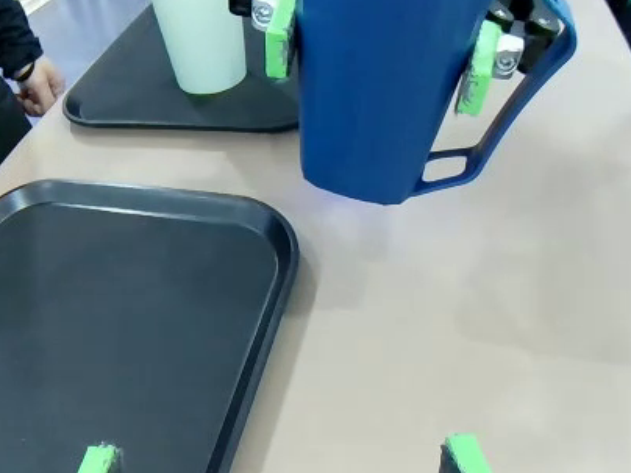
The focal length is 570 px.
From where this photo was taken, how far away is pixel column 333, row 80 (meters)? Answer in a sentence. From the lens, pixel column 333, row 80 is about 0.201 m away.
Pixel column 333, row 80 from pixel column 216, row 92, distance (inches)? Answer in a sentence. Measured in 3D, the distance from pixel column 333, row 80 to pixel column 216, row 92 is 13.1 in.
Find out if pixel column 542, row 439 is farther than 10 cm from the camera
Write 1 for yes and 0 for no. 1
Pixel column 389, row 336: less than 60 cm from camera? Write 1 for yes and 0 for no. 1
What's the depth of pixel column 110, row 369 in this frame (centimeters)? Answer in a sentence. Measured from the camera, pixel column 110, row 369 is 31.0 cm away.
